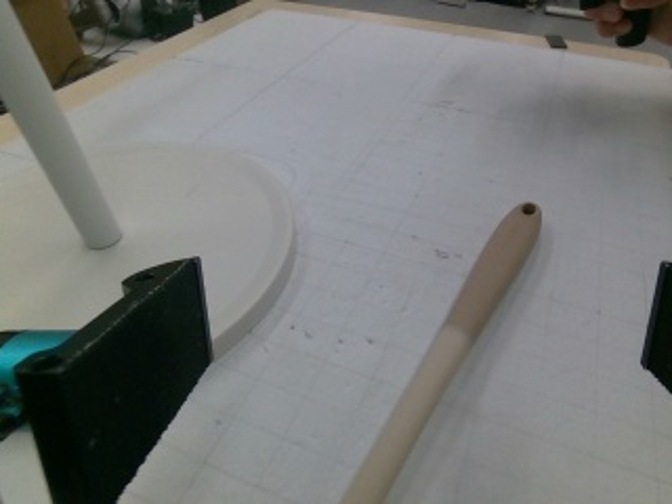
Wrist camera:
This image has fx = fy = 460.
What depth would a depth sensor at the camera report for the spot at pixel (x=34, y=364)?
[A] 6.1 cm [B] 9.8 cm [C] 16.0 cm
A
Which is farther away in this picture, the spot at pixel (x=456, y=112) or the spot at pixel (x=607, y=299)?
[A] the spot at pixel (x=456, y=112) [B] the spot at pixel (x=607, y=299)
A
The spot at pixel (x=496, y=437) or the spot at pixel (x=34, y=208), which one's closer?
[A] the spot at pixel (x=496, y=437) [B] the spot at pixel (x=34, y=208)
A
The spot at pixel (x=51, y=61) is how far from the camera?
[A] 102.6 cm [B] 53.5 cm [C] 196.7 cm
C
